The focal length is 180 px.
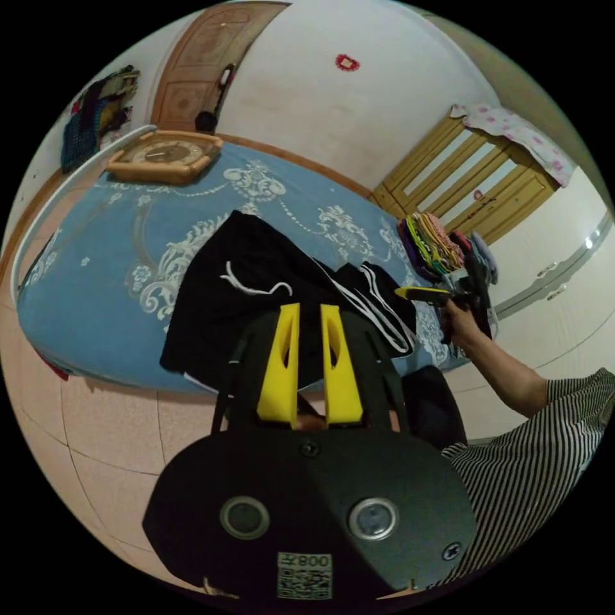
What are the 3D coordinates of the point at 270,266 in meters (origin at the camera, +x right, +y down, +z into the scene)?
(-0.089, -0.104, 0.392)

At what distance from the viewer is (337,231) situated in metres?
0.63

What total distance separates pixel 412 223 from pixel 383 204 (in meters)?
1.77

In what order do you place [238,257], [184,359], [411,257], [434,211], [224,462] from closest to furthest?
[224,462]
[184,359]
[238,257]
[411,257]
[434,211]

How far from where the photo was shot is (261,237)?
1.311ft

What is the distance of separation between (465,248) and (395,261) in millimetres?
805

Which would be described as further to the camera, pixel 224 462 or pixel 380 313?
pixel 380 313

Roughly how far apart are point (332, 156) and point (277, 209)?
2.24 m

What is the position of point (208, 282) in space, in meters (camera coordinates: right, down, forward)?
(-0.195, -0.059, 0.311)

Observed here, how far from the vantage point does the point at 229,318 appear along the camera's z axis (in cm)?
31.1

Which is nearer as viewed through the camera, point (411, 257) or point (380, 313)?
point (380, 313)

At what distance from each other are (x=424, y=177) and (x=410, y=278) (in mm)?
1964

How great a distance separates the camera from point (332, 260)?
1.774ft

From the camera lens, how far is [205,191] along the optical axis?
41.0 cm

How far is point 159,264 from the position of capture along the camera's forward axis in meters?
0.28

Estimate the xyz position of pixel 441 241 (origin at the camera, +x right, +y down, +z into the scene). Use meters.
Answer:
(0.672, -0.364, 0.735)

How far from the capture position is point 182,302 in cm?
27.5

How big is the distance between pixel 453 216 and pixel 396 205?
875 millimetres

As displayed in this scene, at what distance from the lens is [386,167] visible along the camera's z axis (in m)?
1.98

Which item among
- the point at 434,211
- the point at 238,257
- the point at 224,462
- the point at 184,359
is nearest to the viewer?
the point at 224,462

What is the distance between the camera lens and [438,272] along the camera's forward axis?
81.5 cm

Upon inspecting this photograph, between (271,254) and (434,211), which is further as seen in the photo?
(434,211)

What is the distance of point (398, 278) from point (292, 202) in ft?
1.74
